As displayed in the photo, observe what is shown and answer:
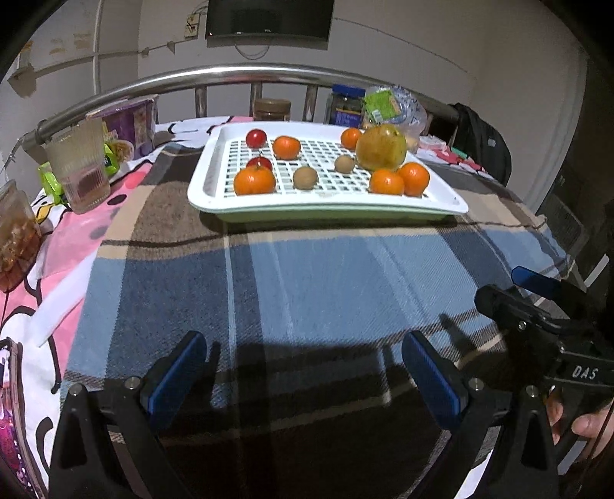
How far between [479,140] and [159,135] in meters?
0.960

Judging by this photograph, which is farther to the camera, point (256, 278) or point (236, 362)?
point (256, 278)

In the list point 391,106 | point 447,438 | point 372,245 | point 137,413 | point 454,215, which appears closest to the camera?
point 137,413

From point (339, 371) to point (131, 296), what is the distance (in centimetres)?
15.6

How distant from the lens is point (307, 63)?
1137 mm

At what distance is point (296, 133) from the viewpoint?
0.355m

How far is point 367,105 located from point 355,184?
0.270 meters

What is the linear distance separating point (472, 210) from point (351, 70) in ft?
5.020

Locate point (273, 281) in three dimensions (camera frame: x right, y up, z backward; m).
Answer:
(-0.022, -0.013, -0.172)

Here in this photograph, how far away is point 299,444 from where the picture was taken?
0.099 metres

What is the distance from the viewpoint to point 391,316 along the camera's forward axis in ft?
0.536

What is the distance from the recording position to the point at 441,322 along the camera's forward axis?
16.4 cm

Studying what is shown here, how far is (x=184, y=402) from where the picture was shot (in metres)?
0.104

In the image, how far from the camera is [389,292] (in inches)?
7.04

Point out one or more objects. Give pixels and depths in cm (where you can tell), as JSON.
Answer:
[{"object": "white slotted tray", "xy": [215, 169]}, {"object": "large yellow-green fruit", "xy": [381, 147], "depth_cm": 26.6}, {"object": "steel rail", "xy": [230, 75], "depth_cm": 41.3}, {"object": "ribbed glass", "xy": [79, 169]}, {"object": "jar", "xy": [15, 234]}]

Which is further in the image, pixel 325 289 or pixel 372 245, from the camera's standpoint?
pixel 372 245

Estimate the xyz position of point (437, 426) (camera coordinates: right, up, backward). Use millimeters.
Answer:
(86, -104, -106)

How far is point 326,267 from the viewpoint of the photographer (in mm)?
188
